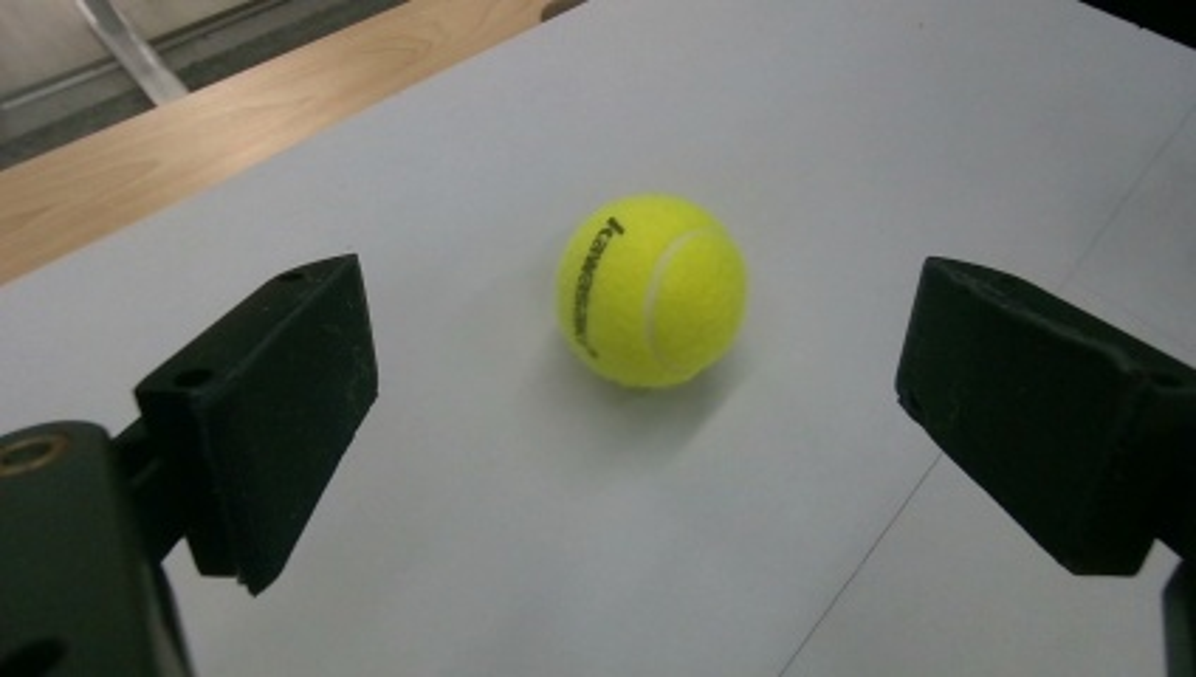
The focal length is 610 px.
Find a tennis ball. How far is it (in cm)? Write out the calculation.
Pixel: (653, 272)
Opposite edges: (651, 196), (651, 387)
Span in the image = 387 − 196 = 191 px
Actual span ≈ 6.3 cm
Distance = focal length × actual span / span in the image = 610 × 6.3 / 191 = 20.1 cm
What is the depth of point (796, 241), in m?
0.28
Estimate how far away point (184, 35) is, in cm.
141.0
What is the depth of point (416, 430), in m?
0.21
